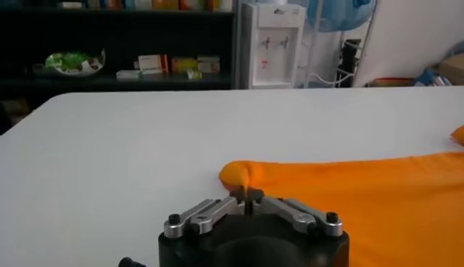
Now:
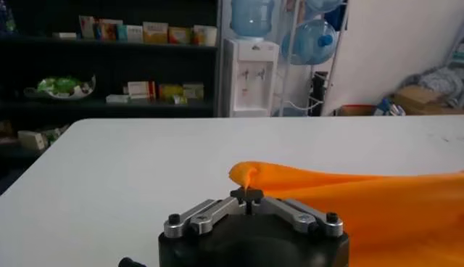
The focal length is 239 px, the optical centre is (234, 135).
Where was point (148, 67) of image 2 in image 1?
[160, 39]
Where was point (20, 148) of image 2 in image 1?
hidden
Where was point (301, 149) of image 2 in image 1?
[347, 130]
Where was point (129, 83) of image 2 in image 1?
[140, 57]
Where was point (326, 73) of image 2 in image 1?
[359, 41]
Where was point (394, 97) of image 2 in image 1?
[438, 68]
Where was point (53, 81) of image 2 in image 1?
[60, 56]
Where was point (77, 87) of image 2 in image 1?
[85, 62]
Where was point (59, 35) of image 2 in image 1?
[62, 4]
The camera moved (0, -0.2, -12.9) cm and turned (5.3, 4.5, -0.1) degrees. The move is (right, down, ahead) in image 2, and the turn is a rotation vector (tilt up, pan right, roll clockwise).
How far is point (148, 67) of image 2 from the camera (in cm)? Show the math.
Same point in image 1: (160, 39)
Lens distortion: small
Without the rotation = (160, 39) rotated by (-5.3, -4.5, 0.1) degrees = (142, 61)
Parallax in x = 142 - 148 = -6 px, too small to triangulate
Depth ≈ 169.8 cm
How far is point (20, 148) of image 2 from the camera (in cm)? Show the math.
Same point in image 1: hidden, so can't triangulate
Depth ≈ 162.5 cm
